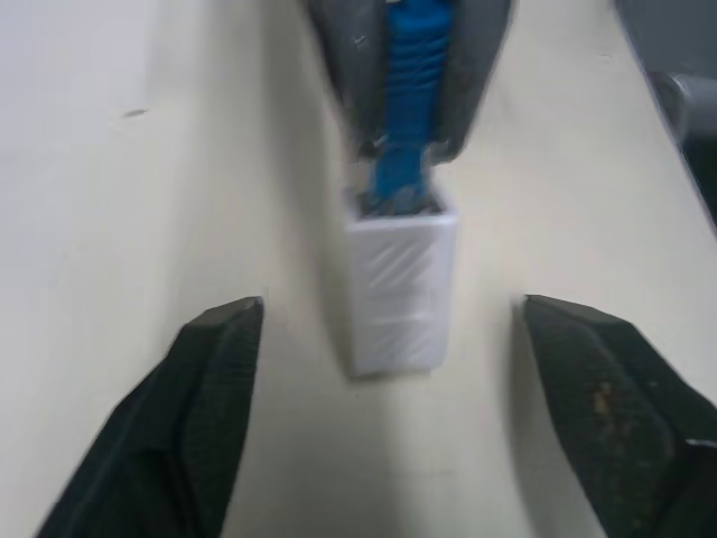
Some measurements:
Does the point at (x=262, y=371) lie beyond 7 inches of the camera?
no
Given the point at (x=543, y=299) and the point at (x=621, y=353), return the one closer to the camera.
point at (x=621, y=353)
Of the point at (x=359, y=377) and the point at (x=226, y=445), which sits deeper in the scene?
point at (x=359, y=377)
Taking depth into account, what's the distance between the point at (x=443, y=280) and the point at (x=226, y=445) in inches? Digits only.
1.9
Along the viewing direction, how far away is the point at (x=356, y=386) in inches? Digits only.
3.8
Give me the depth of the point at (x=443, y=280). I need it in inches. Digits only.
3.3
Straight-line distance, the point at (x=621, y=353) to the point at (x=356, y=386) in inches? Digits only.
2.0
